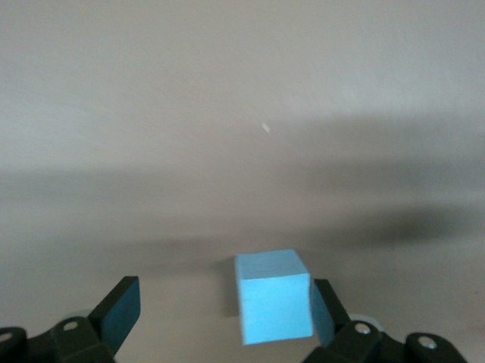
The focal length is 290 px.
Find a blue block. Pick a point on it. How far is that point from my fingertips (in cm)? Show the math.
Where the fingertips would meet: at (226, 295), depth: about 16.4 cm
Blue block: at (273, 297), depth: about 23.3 cm
Ahead = object depth - fingertip depth = 23.3 - 16.4 = 6.9 cm
Right of the fingertips: about 3.3 cm
Down from the fingertips: about 2.8 cm
Straight-line distance = sqrt(ahead^2 + right^2 + down^2) = sqrt(6.9^2 + 3.3^2 + 2.8^2) = 8.1 cm
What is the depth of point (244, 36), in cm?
26.4
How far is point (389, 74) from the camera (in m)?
0.28
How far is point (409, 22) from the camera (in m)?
0.27
